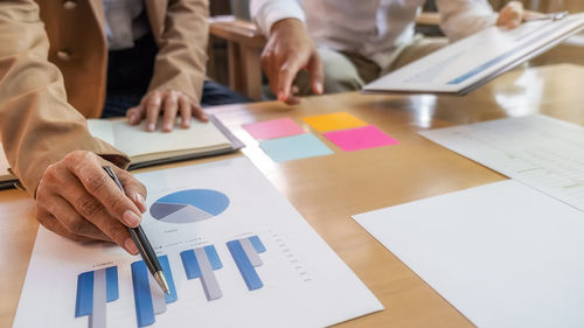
- Determine whether the ballpoint pen at (144, 244) or the teal sticky note at (294, 147) is closer to the camera.
- The ballpoint pen.
- Is the printed chart paper at (200, 263) further away from the camera than the point at (91, 22)? Yes or no?
- No.
- How much distance separates the camera from the pink sticky note at (360, 138)?
- 62.5 cm.
- How far is the point at (137, 119) from where the picture was taken?
- 66.4 cm.
- Depth to the point at (277, 271), please.
- 39.3 cm.
- How far back from the lens is the point at (282, 223)?
- 44.7 cm.
- how far apart the point at (137, 119) and the ballpoint pen at (144, 244)
- 30.7 cm.
